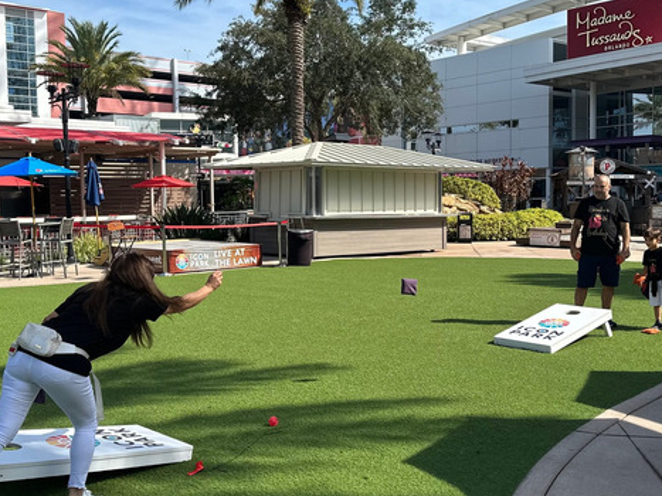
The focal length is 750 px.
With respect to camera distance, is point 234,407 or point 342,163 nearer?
point 234,407

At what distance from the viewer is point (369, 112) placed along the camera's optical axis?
115ft

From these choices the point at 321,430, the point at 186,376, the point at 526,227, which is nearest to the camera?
the point at 321,430

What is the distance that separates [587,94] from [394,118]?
15.2 metres

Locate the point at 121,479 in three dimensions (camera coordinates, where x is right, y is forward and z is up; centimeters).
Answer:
(-124, 440, -137)

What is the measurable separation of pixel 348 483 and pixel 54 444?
171 centimetres

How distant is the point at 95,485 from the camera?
4.30 meters

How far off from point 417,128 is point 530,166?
937 centimetres

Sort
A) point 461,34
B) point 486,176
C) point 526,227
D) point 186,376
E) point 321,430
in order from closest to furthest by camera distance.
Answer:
point 321,430 → point 186,376 → point 526,227 → point 486,176 → point 461,34

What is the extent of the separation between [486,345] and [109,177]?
25.8 m

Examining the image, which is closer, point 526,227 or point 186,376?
point 186,376

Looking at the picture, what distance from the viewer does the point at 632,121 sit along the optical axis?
143 ft

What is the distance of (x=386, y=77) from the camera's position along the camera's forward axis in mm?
35492

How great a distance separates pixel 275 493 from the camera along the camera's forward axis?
4204 mm

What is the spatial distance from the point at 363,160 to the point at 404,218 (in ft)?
8.16

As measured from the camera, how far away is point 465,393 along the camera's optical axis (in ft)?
20.8

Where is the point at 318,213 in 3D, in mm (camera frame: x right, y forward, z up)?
(-345, 19736, 915)

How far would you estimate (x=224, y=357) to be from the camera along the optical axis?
7715 millimetres

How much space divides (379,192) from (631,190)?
52.3ft

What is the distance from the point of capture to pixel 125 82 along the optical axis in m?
49.2

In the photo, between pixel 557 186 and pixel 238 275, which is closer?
pixel 238 275

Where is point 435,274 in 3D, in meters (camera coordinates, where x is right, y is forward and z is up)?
(2.19, 15.93, -0.55)

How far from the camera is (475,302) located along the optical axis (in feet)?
38.0
